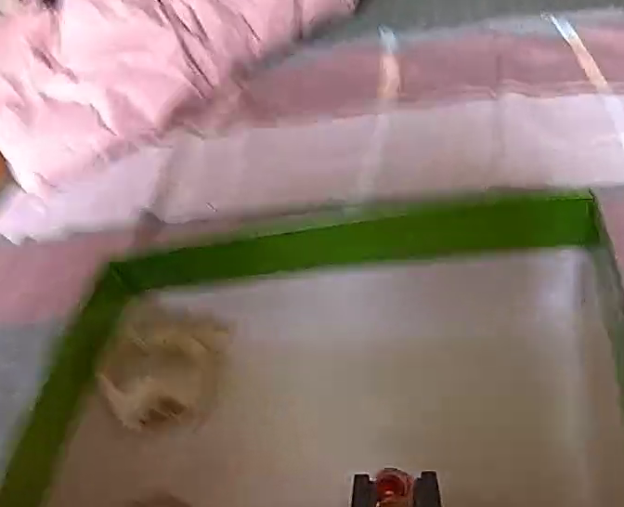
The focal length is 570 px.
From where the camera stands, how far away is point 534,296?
11.46 inches

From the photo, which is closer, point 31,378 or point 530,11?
point 31,378

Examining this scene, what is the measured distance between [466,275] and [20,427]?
244mm

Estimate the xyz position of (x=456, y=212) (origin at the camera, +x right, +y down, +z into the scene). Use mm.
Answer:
(68, -21, 268)

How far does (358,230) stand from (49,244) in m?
0.402

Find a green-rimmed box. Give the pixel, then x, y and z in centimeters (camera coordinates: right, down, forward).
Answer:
(313, 243), at (0.1, -0.5, 29.8)

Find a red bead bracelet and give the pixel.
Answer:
(394, 485)

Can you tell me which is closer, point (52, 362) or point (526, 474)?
point (526, 474)

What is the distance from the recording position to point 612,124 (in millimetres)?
409

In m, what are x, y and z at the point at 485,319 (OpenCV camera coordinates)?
(0.094, 0.035, 0.299)

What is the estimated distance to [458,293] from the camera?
0.301 m

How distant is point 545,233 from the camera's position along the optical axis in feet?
0.865

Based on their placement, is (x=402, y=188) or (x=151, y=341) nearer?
(x=151, y=341)

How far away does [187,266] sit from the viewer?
0.328 m

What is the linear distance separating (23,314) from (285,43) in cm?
47.8

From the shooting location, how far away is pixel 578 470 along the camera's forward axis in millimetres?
216

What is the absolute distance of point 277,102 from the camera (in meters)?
0.624

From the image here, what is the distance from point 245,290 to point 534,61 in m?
0.395

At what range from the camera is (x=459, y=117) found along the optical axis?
1.582 feet
